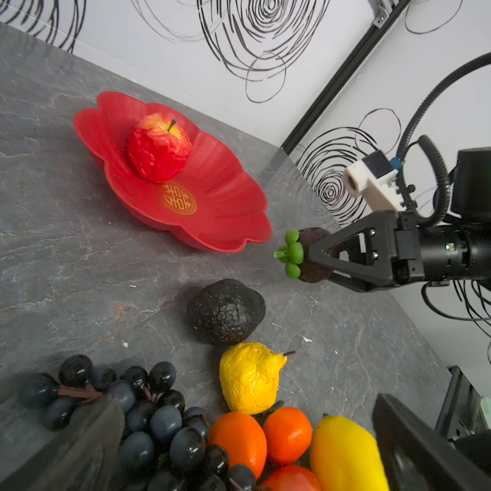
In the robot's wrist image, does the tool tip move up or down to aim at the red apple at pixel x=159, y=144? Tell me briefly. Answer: Up, toward the red apple at pixel x=159, y=144.
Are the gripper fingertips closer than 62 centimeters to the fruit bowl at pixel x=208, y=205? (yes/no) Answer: yes
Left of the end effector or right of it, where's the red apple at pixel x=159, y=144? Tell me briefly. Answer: Left, as far as I can tell.
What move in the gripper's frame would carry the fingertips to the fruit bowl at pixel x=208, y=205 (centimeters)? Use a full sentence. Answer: Move the gripper 5.4 centimeters to the left, 4.0 centimeters down and 33.0 centimeters forward.
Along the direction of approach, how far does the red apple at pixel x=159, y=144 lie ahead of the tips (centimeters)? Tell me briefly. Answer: Roughly 27.5 centimeters.
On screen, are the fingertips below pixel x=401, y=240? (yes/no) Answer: Yes.
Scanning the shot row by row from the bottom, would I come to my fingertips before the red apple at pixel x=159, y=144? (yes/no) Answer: Yes.
